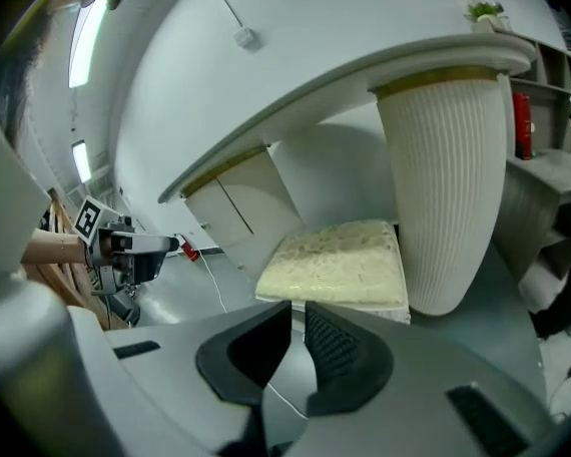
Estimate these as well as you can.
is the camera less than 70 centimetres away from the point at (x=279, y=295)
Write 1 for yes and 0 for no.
1
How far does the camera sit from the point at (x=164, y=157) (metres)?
1.142 metres.
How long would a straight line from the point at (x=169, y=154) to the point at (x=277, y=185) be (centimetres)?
124.2 centimetres.
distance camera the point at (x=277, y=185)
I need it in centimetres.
56.0 centimetres.
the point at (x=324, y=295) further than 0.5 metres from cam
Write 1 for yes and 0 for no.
0
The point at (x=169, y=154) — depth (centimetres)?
110.1 centimetres.
